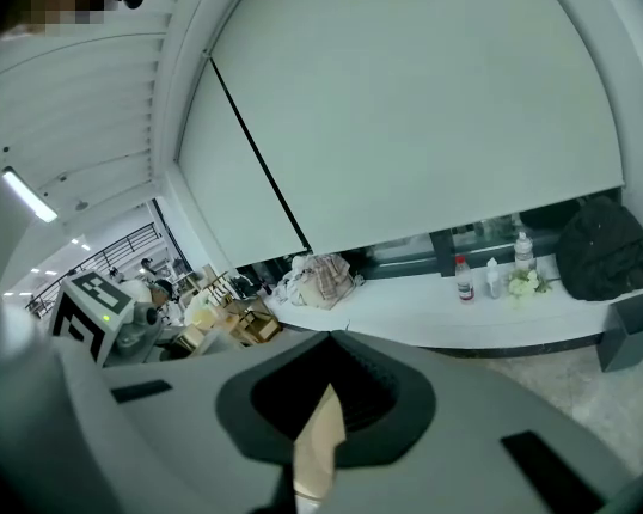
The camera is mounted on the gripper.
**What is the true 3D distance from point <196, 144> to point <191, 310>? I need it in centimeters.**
I get 250.0 centimeters.

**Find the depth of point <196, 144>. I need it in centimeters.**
The camera is 151.1 centimeters from point <196, 144>.

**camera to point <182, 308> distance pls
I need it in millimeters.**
Roughly 3252 millimeters from the viewpoint.

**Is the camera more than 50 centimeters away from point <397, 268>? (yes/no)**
Yes

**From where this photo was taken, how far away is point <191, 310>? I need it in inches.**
103.8 inches or so.

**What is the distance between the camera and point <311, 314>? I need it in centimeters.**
Maybe 125.6 centimeters.

